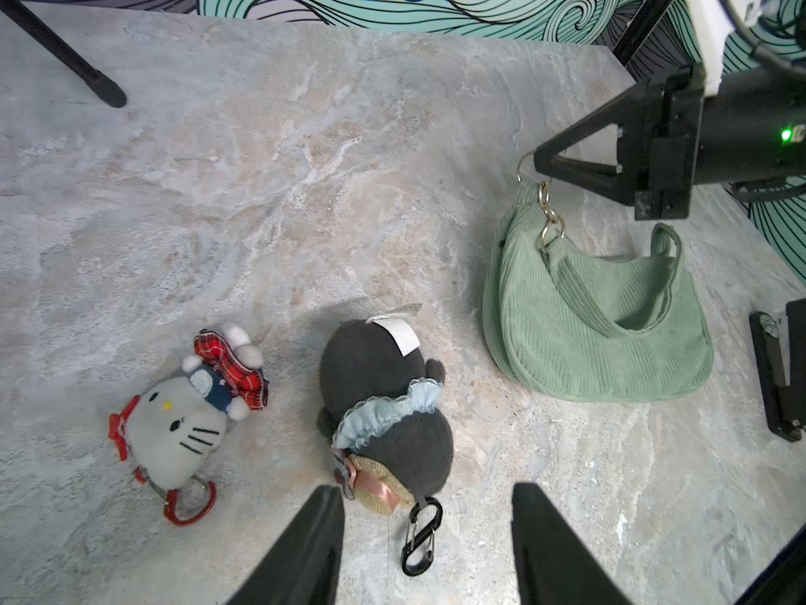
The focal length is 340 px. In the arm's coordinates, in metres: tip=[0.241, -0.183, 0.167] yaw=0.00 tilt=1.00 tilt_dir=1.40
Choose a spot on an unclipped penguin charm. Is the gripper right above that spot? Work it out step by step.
Unclipped penguin charm: pixel (389, 445)
Where the gripper would land: (374, 506)
Offset right in the picture ≈ 0.004 m
Offset up in the picture ≈ 0.028 m
Picture right, in the arm's axes = (cos(yaw), sin(yaw)) = (cos(0.00), sin(0.00)) = (1.000, 0.000)
Picture up, in the arm's axes = (-sin(yaw), cos(yaw)) = (0.000, 1.000)
Move = offset right × picture right + offset up × picture up = 0.004 × (1.000, 0.000) + 0.028 × (0.000, 1.000) = (0.004, 0.028) m
Goal = tip + move = (0.241, -0.183) + (0.004, 0.028) = (0.245, -0.155) m
Length of the move = √(0.004² + 0.028²) = 0.028 m
Lined up (within 0.02 m)? 0.028 ≥ 0.02, so no
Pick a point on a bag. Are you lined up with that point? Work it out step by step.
Bag: pixel (593, 336)
Where the gripper would land: (374, 506)
Offset right in the picture ≈ 0.192 m
Offset up in the picture ≈ 0.128 m
Picture right, in the arm's axes = (cos(yaw), sin(yaw)) = (cos(0.00), sin(0.00)) = (1.000, 0.000)
Picture up, in the arm's axes = (-sin(yaw), cos(yaw)) = (0.000, 1.000)
Move = offset right × picture right + offset up × picture up = 0.192 × (1.000, 0.000) + 0.128 × (0.000, 1.000) = (0.192, 0.128) m
Goal = tip + move = (0.241, -0.183) + (0.192, 0.128) = (0.433, -0.055) m
Length of the move = √(0.192² + 0.128²) = 0.231 m
Lined up (within 0.02 m)? 0.231 ≥ 0.02, so no
